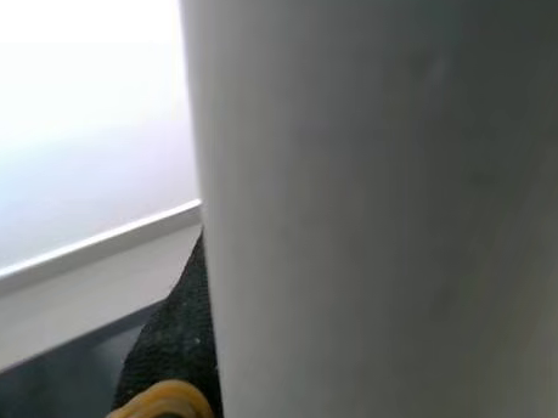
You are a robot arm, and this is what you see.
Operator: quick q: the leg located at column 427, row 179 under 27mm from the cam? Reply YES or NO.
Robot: NO
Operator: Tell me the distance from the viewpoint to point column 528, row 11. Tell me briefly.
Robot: Somewhere near 37mm.
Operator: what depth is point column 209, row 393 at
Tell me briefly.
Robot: Depth: 70mm.
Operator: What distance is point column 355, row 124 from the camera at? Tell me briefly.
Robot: 45mm.
